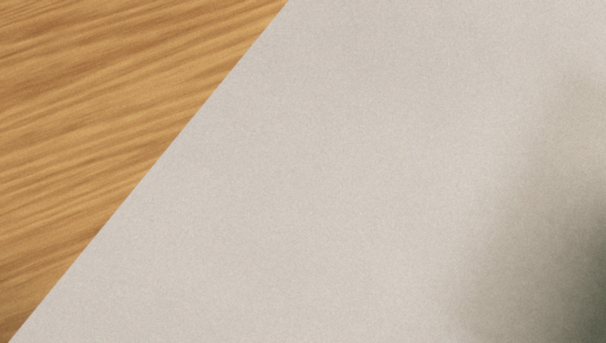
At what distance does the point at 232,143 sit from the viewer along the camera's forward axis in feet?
1.555

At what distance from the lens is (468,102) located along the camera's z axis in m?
0.494

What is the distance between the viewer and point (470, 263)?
1.552ft

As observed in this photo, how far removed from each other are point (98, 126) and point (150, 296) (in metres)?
0.665

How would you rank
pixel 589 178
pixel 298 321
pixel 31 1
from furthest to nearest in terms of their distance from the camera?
pixel 31 1, pixel 589 178, pixel 298 321

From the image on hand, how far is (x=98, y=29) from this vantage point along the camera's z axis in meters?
1.140

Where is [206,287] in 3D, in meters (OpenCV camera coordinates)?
(-0.019, 0.023, 0.455)

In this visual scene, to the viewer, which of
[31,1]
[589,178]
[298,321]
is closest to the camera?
[298,321]

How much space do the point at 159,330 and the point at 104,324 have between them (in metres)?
0.011

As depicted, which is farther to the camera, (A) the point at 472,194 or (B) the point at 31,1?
(B) the point at 31,1

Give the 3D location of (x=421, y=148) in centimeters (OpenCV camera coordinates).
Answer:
(2.5, -0.5, 48.5)

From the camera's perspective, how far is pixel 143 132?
1.115 meters

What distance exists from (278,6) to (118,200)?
0.490 feet

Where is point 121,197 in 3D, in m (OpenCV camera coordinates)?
(-0.088, 0.013, 1.094)

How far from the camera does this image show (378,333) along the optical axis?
459 mm

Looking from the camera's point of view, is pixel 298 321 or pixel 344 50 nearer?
pixel 298 321

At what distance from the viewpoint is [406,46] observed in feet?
1.633

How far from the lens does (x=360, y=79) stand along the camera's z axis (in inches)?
19.30

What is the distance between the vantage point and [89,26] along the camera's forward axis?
3.738ft

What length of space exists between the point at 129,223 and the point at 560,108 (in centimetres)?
10.3

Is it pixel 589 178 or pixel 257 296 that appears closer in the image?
pixel 257 296

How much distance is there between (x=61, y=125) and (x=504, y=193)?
2.110ft

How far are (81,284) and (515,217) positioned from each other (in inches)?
3.77
